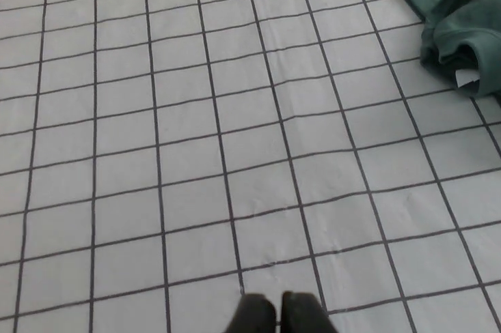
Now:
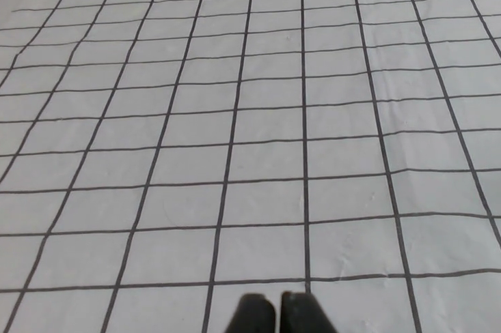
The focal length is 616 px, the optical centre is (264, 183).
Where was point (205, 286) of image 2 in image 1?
[159, 237]
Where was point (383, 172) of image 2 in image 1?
[277, 121]
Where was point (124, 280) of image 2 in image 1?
[97, 242]
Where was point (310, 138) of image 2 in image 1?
[218, 95]
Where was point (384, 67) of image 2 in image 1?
[269, 15]
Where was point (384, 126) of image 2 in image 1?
[274, 76]
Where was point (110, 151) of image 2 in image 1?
[54, 127]
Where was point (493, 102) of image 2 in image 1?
[356, 42]
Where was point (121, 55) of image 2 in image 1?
[37, 23]
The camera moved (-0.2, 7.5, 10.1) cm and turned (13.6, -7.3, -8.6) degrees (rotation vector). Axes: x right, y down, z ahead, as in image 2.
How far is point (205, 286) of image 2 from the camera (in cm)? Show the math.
Match in image 1: (159, 237)
Lens distortion: small
Corrected for the turn = (159, 237) rotated by (-13.6, 7.3, 8.6) degrees = (217, 377)
Shift in y = 377 − 286 = 91 px
Pixels from centre = 377 − 183 = 194 px
Depth = (focal length × move down − pixels from centre × move ahead) ÷ shift = (616 × 7.5 − 194 × 10.1) ÷ 91 = (4620 − 1959.4) ÷ 91 = 2660.6 ÷ 91 = 29.2 cm
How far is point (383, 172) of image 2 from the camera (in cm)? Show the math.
Match in image 1: (277, 121)
Lens distortion: small
Corrected for the turn = (277, 121) rotated by (-13.6, 7.3, 8.6) degrees = (355, 276)
Shift in y = 276 − 172 = 104 px
Pixels from centre = 276 − 183 = 93 px
Depth = (focal length × move down − pixels from centre × move ahead) ÷ shift = (616 × 7.5 − 93 × 10.1) ÷ 104 = (4620 − 939.3) ÷ 104 = 3680.7 ÷ 104 = 35.4 cm
